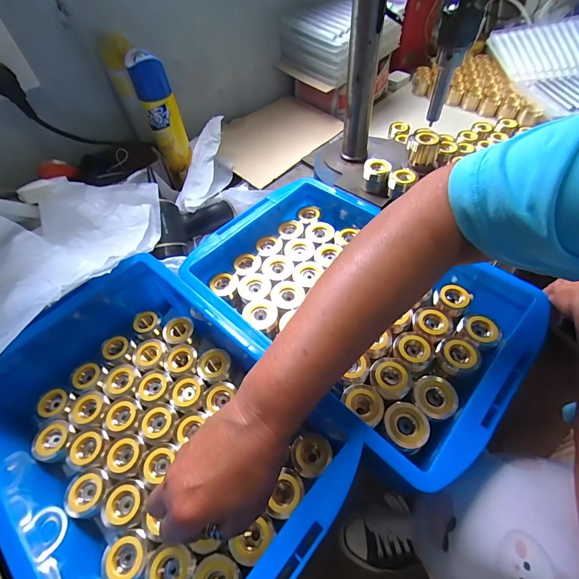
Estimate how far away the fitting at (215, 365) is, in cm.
38.8
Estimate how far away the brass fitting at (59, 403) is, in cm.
37.4
